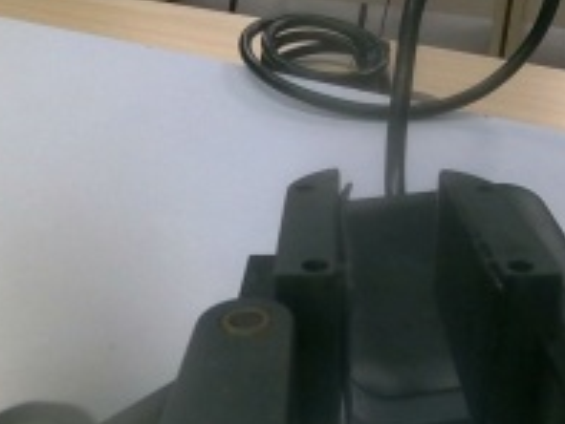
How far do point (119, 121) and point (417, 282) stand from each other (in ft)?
0.697

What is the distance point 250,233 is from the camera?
0.240m

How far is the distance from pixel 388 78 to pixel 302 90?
69 mm

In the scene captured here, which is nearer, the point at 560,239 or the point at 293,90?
the point at 560,239

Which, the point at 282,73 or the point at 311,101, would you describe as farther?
the point at 282,73

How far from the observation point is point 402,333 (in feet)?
0.418

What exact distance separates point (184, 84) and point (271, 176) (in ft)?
0.310

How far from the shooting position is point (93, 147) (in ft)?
0.953

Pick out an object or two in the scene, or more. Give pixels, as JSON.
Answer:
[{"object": "coiled cable", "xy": [316, 58]}]

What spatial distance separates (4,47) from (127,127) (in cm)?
12.9

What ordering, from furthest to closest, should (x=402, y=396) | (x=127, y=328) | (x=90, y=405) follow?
(x=127, y=328), (x=90, y=405), (x=402, y=396)

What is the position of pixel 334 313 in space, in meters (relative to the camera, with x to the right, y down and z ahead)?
(0.007, 0.013, 0.082)

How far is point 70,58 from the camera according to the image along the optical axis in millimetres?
360

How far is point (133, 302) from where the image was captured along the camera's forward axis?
217 millimetres

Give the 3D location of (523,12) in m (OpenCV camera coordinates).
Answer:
(0.517, -0.428, 1.279)

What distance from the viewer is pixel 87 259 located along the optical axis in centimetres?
23.5

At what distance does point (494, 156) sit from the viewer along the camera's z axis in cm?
26.6

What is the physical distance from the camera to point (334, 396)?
0.086 m
